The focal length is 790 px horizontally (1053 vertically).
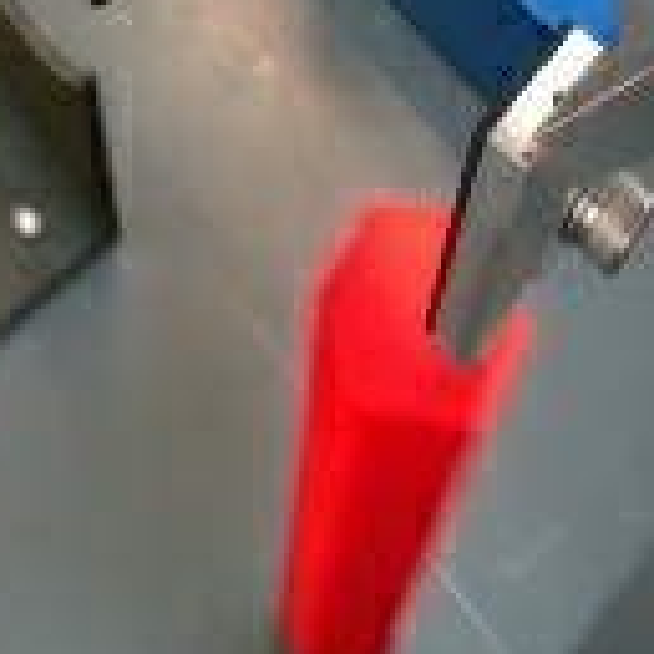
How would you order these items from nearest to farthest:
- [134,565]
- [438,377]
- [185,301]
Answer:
[438,377], [134,565], [185,301]

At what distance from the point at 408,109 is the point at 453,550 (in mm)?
163

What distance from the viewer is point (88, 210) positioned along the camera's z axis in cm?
33.2

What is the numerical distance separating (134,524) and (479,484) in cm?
12.8

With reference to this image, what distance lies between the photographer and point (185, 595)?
0.278 metres

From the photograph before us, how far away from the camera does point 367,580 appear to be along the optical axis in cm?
19.7

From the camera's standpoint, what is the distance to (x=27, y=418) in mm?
298

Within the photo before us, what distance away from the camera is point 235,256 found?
1.107ft

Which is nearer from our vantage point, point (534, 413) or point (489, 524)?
point (489, 524)

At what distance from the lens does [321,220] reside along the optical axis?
0.349 meters

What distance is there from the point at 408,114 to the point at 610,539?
0.547 feet

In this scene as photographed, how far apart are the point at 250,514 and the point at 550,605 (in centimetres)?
10.8

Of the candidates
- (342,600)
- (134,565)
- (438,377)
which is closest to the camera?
(438,377)

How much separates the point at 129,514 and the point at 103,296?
0.074m

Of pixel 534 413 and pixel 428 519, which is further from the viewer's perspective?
pixel 534 413

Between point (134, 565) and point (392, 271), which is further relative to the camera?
point (134, 565)

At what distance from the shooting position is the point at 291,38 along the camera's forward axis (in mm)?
394

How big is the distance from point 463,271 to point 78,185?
9.80 inches

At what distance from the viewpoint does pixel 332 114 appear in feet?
1.230

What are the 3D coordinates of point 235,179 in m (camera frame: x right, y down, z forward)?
(-0.042, -0.050, 0.354)

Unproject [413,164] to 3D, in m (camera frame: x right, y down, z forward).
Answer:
(0.039, -0.056, 0.366)

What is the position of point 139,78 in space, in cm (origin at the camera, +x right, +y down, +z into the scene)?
(-9.1, -9.1, 37.4)

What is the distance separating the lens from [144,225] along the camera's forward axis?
0.340 meters
